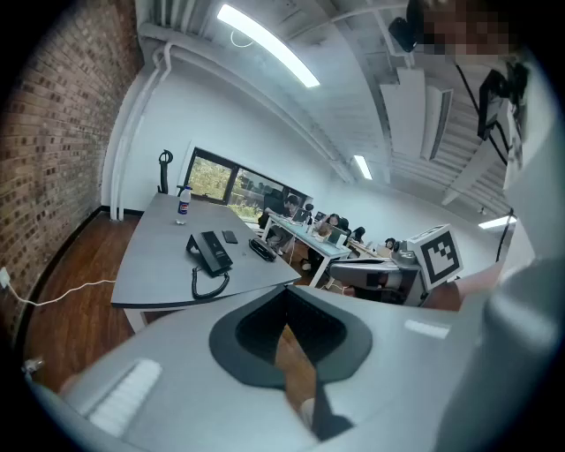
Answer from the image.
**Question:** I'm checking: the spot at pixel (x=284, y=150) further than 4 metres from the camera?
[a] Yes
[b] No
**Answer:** [b] No

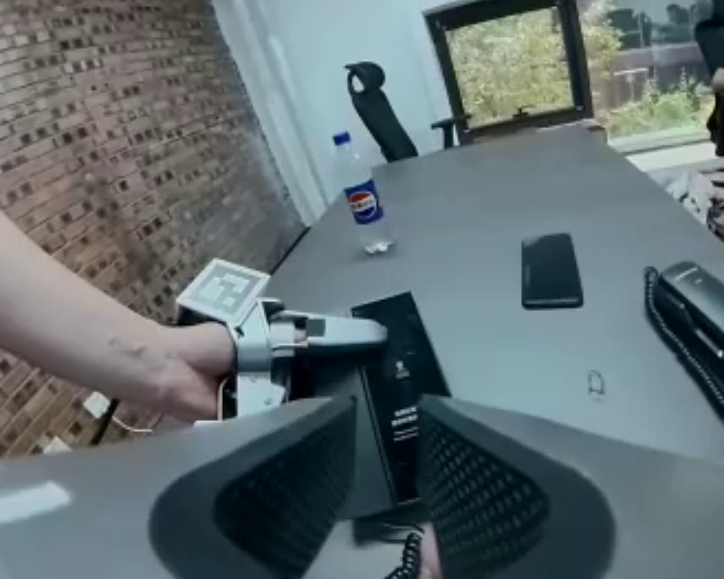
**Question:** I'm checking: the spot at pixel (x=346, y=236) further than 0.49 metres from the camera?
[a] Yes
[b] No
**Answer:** [a] Yes

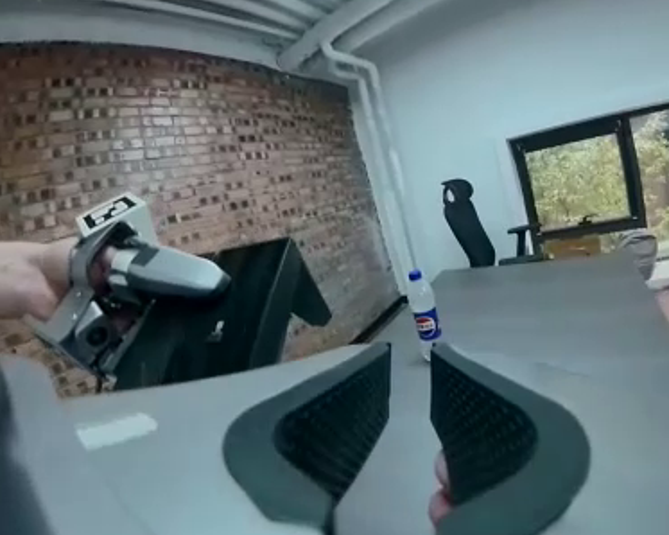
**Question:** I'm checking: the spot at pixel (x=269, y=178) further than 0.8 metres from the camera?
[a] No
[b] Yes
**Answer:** [b] Yes

